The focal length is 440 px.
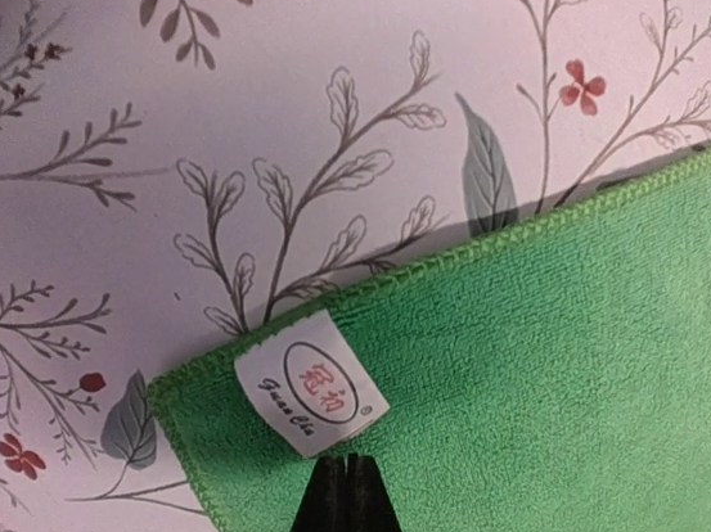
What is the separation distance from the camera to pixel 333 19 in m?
0.084

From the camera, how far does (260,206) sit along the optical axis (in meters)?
0.092

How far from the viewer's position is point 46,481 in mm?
106

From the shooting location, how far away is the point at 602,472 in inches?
4.65

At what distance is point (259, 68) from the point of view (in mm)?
85

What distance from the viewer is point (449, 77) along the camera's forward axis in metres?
0.089

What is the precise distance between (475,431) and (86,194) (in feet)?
0.370

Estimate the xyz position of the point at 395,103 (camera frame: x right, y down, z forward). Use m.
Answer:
(0.009, -0.035, 0.089)

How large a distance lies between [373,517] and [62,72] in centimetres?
11.5

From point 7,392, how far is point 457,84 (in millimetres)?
147

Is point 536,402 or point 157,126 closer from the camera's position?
point 157,126

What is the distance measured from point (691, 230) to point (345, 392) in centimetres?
10.7

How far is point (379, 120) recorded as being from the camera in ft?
0.295

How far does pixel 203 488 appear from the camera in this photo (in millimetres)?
105

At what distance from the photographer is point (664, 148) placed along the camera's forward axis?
98mm

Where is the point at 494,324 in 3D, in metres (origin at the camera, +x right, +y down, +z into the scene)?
(0.033, 0.014, 0.100)

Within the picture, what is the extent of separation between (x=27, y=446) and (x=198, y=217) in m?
0.096

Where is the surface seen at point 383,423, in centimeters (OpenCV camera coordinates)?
(0.7, 3.9, 10.4)

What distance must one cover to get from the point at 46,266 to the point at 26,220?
1.3 cm
